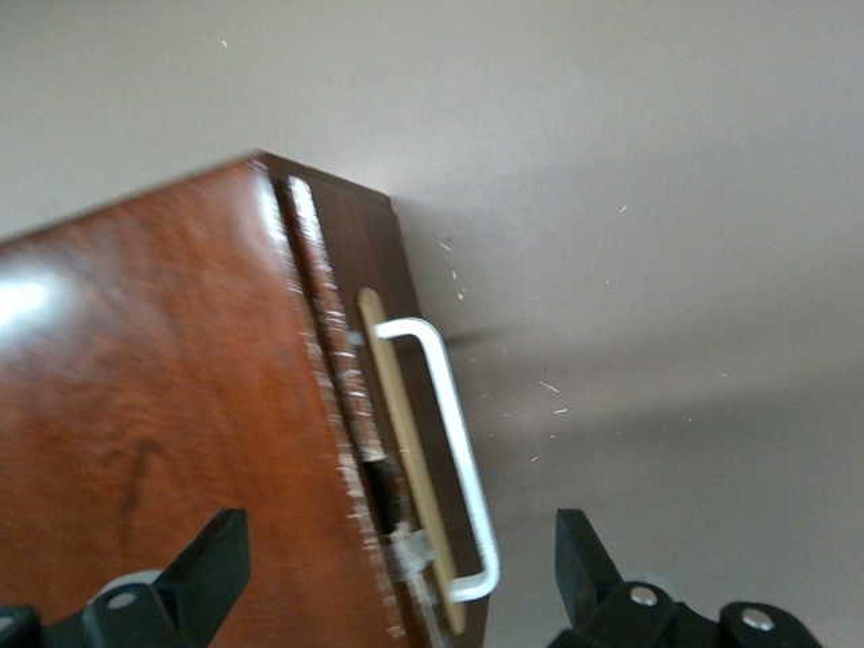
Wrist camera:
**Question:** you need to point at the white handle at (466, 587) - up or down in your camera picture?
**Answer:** down

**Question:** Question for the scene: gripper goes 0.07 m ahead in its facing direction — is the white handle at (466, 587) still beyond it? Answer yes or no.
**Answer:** yes

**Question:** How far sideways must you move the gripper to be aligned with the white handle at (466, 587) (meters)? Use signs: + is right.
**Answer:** 0.027

